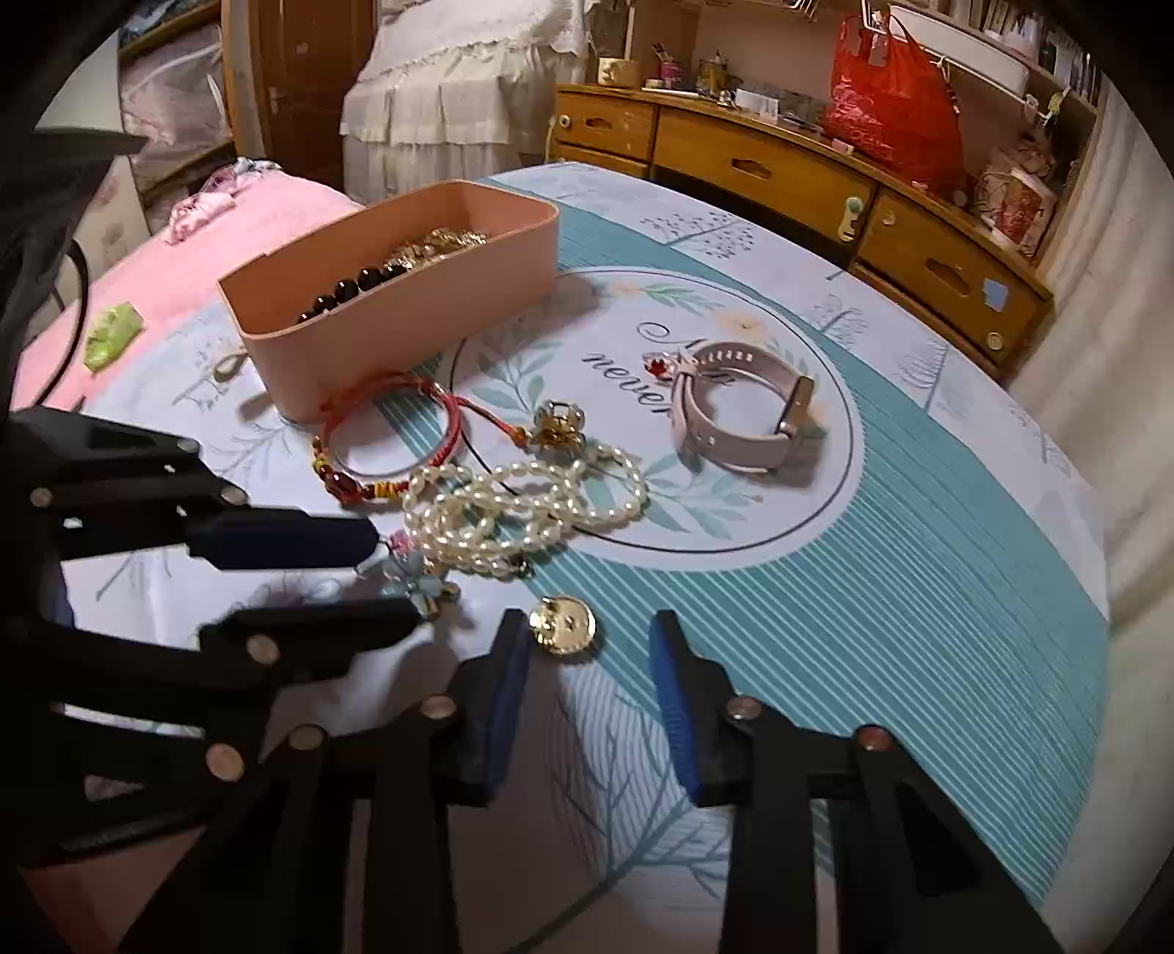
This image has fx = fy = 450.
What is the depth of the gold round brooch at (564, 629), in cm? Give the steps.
Actual size ≈ 1.9 cm
Edge pixels: (559, 595), (569, 657)
Size in pixels = √((569 − 559)² + (657 − 595)²) = 63 px
Distance = focal length × actual size ÷ size in pixels = 450 × 1.9 ÷ 63 = 13.6 cm
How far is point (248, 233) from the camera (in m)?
0.632
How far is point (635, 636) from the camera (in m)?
0.131
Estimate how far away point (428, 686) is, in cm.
11.8
